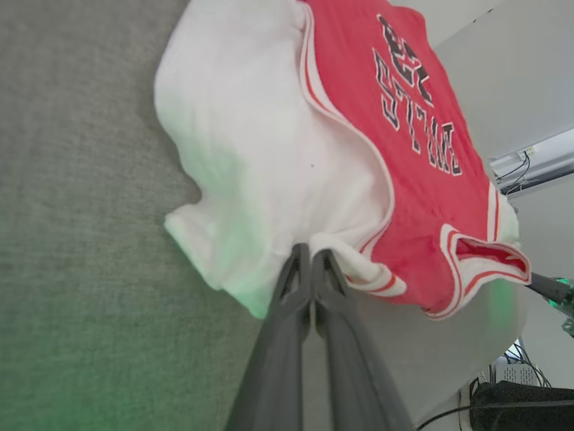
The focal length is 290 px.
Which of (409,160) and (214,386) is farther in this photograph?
(409,160)

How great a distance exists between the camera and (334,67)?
7.30 inches

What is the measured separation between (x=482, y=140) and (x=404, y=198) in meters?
1.233

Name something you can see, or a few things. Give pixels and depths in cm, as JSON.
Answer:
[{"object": "garment", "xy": [409, 179], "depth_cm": 21.5}]

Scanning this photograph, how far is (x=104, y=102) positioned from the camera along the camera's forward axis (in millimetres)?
107

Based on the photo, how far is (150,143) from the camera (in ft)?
0.376

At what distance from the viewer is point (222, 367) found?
12.0cm

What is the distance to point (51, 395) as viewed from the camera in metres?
0.089

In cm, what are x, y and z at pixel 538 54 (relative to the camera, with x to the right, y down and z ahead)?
(72.3, -46.4, 75.8)

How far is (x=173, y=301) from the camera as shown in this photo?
0.112 metres

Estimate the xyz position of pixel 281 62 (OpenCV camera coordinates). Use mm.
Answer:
(-3, -80, 153)

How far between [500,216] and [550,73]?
2.802ft

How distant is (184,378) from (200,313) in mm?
22

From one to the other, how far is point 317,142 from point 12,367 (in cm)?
14.1

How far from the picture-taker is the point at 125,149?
4.30 inches

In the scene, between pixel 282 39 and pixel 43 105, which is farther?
pixel 282 39

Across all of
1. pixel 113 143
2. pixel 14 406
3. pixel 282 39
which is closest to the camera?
pixel 14 406

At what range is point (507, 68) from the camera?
2.645 feet
